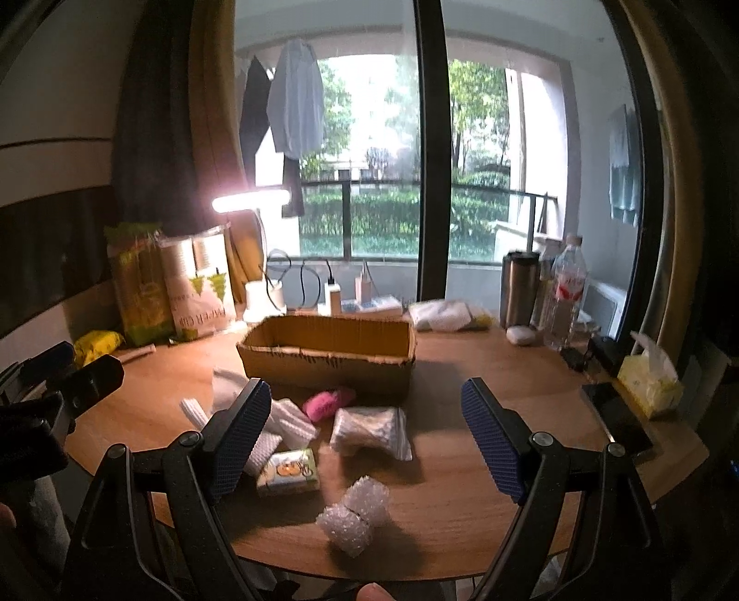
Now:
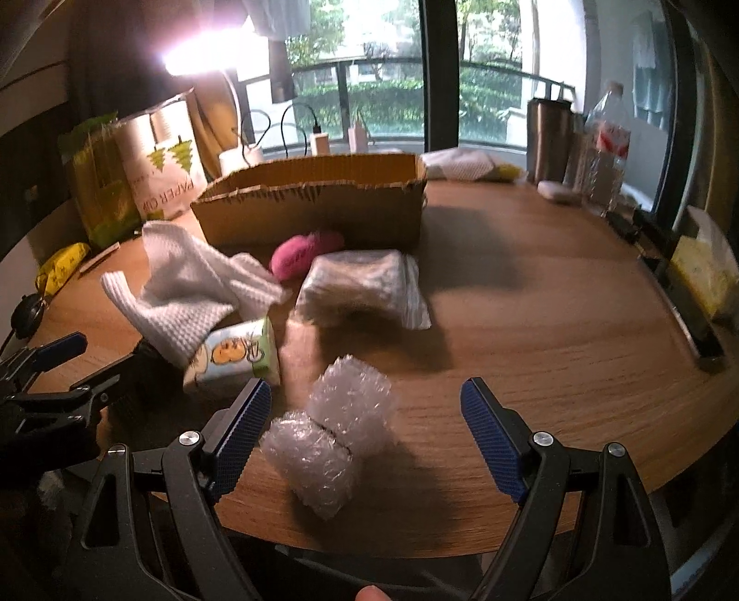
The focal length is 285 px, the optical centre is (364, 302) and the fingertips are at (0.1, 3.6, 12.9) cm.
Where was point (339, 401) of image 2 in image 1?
[362, 498]
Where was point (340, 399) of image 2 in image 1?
[362, 497]
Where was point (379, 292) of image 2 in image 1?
[381, 438]
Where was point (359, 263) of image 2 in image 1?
[368, 417]
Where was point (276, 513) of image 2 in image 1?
[321, 559]
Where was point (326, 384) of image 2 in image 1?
[355, 490]
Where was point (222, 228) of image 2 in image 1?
[261, 368]
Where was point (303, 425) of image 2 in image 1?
[342, 510]
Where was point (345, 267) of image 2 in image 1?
[360, 420]
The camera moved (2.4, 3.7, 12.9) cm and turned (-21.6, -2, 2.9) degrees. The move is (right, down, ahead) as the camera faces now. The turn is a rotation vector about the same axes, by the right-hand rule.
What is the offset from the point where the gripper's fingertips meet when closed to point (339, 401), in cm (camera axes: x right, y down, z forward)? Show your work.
Match in image 1: (362, 498)
Lens distortion: large, but it mostly cancels out here
Without the rotation = (362, 498) rotated by (21.6, 2, -2.9) degrees = (378, 367)
Shift in x = 378 - 339 = 39 px
Pixels from centre = 378 - 364 = 14 px
Depth = (focal length × move right - pixels from centre × move ahead) / shift = (285 × 2.4 - 14 × 12.9) / 39 = (684 - 180.6) / 39 = 503.4 / 39 = 12.9 cm
Right of the camera ≈ -1.2 cm
Down from the camera ≈ 4.7 cm
From the fingertips = (right, down, depth) - fingertips = (-1.2, 4.7, 12.9) - (0.1, 3.6, 12.9) = (-1.3, 1.1, 0.0) cm
Between the fingers? maybe
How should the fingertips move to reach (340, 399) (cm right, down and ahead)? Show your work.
Match in image 1: (362, 497)
Lens distortion: too large to triangulate
Estimated depth ≈ 12.3 cm
Right of the camera ≈ -1.1 cm
Down from the camera ≈ 4.4 cm
From the fingertips = (right, down, depth) - fingertips = (-1.1, 4.4, 12.3) - (0.1, 3.6, 12.9) = (-1.2, 0.8, -0.6) cm
Between the fingers? yes
